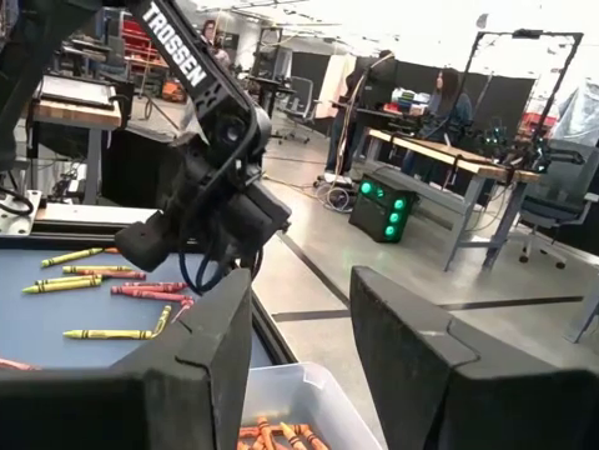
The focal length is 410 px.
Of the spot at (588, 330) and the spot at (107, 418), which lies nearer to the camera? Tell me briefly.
Going with the spot at (107, 418).
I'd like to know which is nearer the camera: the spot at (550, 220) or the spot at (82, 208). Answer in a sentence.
That would be the spot at (82, 208).
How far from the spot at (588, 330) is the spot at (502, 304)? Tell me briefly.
Straight line: 51 centimetres.
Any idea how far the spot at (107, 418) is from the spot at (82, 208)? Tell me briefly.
Straight line: 78 centimetres.
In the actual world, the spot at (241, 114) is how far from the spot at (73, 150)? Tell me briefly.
Close to 256 centimetres.
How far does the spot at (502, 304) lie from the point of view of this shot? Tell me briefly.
288 centimetres.
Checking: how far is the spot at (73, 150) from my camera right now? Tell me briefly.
Estimated at 249 centimetres.
